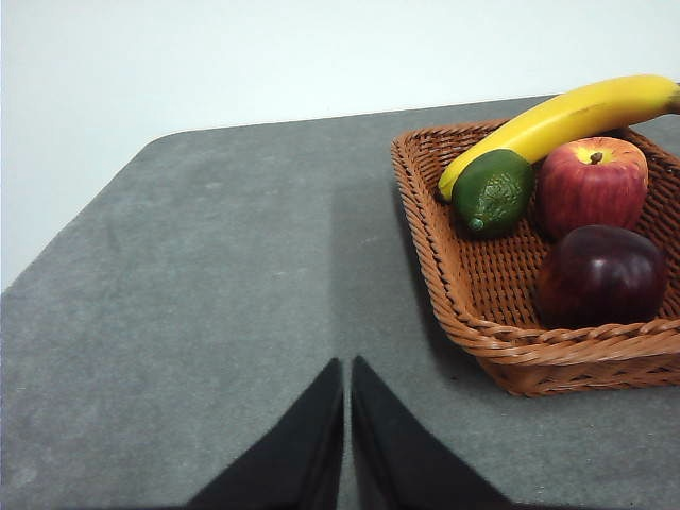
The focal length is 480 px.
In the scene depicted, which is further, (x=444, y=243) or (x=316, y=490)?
(x=444, y=243)

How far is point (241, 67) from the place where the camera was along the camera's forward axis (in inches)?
26.17

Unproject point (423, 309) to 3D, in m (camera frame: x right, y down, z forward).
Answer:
(0.051, 0.036, 0.323)

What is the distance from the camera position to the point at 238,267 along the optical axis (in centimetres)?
38.8

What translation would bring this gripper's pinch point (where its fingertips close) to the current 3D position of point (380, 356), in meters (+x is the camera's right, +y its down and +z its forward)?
(0.019, 0.031, 0.167)

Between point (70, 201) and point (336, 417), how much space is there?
0.794 metres

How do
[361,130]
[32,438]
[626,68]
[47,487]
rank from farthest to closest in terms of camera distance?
[626,68], [361,130], [32,438], [47,487]

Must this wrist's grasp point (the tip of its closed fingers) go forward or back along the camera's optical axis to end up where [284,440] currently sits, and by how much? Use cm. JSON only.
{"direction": "back", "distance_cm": 4.0}

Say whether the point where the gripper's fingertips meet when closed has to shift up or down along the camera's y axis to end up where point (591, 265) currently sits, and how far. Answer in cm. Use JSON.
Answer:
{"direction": "up", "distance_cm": 2.5}

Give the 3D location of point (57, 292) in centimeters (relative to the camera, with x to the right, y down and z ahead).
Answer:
(-22.8, 2.9, 38.1)

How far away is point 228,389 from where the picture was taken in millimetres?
279

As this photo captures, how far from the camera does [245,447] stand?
0.246 meters

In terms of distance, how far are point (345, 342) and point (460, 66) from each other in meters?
0.518

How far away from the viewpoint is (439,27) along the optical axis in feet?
2.130

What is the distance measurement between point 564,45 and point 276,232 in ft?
1.675

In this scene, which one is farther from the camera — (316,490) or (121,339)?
(121,339)

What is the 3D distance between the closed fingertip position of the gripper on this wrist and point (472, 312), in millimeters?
130

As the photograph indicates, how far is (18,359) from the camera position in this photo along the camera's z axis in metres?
0.318

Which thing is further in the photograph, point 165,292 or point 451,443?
point 165,292

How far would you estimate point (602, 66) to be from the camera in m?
0.688

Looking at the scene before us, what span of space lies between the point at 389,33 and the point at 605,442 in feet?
1.888

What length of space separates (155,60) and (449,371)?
23.42 inches

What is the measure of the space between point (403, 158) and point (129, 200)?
1.011 feet

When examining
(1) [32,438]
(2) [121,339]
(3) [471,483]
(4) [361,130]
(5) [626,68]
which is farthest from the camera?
(5) [626,68]

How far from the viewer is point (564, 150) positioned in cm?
33.3

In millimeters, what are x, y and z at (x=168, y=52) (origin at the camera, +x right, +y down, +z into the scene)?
(-241, -273, 650)

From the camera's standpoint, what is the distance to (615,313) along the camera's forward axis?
246 millimetres
